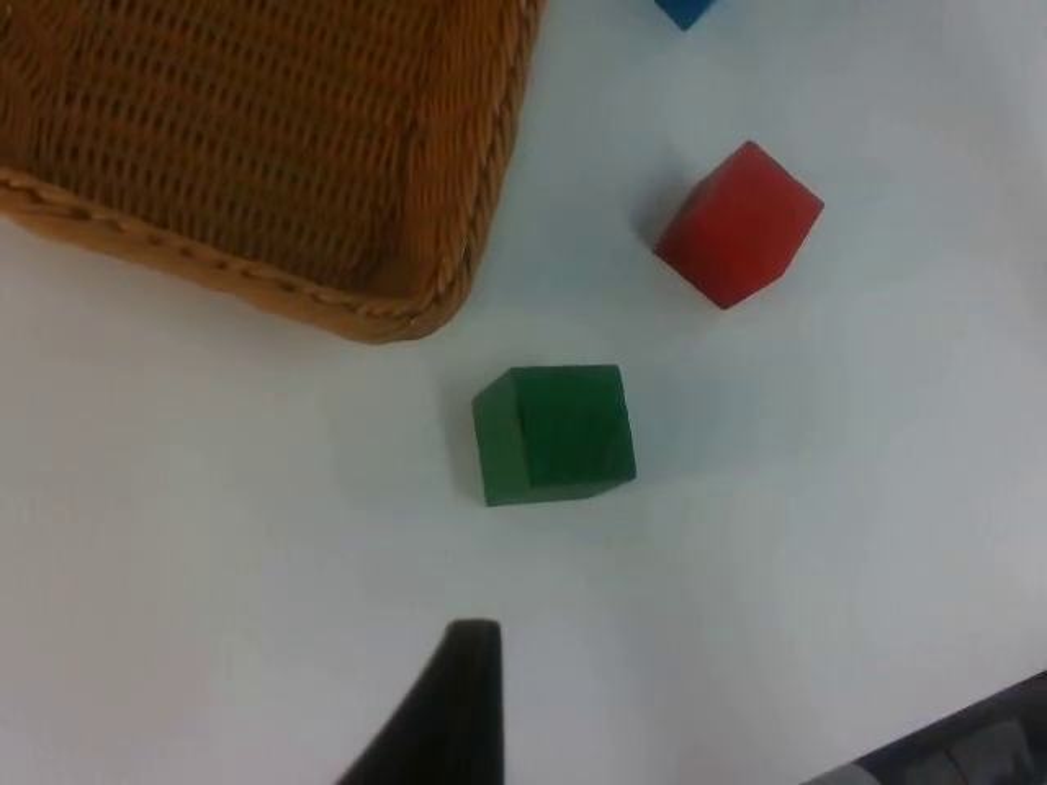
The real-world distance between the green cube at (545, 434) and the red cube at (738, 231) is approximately 0.141 metres.
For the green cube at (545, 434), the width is 0.064 metres.
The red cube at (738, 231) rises 0.049 metres from the table.
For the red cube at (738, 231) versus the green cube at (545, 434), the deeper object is the red cube.
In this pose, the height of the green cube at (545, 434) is 0.048 metres.
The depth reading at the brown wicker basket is 0.425 metres.
